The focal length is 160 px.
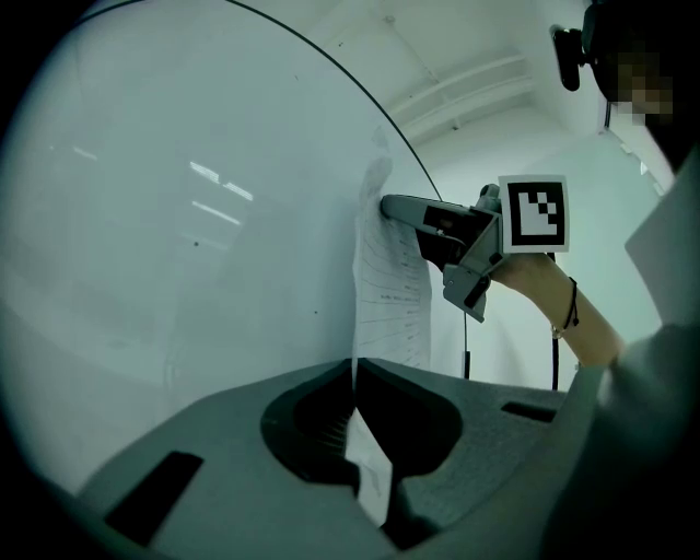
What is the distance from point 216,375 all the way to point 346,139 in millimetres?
263

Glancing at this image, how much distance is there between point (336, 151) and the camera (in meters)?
0.16

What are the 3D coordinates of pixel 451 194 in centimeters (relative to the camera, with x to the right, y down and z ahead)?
(93.5, -79.5, 130.3)

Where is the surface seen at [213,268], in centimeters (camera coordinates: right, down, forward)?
(-7.0, -0.5, 7.0)

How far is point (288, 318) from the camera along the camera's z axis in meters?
0.10

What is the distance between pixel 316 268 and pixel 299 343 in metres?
0.05

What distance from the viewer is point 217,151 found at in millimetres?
72

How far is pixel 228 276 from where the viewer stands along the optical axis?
75 mm

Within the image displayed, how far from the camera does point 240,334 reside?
2.93 inches

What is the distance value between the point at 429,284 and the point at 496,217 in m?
0.17

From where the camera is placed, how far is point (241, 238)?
0.08m

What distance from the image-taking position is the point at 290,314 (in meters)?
0.10

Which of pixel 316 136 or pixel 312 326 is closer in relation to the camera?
pixel 312 326

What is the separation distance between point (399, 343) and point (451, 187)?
5.720 feet

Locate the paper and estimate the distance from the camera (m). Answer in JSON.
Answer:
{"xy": [393, 291], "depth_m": 0.181}

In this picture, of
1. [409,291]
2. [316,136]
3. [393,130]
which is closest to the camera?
[316,136]

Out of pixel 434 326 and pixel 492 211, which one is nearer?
pixel 492 211

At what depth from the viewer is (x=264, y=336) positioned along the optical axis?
83 mm
